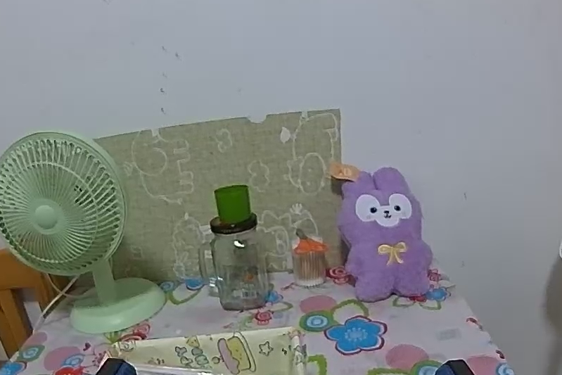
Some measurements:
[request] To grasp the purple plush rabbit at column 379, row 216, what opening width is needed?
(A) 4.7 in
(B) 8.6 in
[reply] (A)
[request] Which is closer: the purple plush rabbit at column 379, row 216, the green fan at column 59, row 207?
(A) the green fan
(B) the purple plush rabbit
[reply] (A)
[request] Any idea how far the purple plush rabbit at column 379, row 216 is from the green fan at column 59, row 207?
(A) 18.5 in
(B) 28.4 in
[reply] (A)
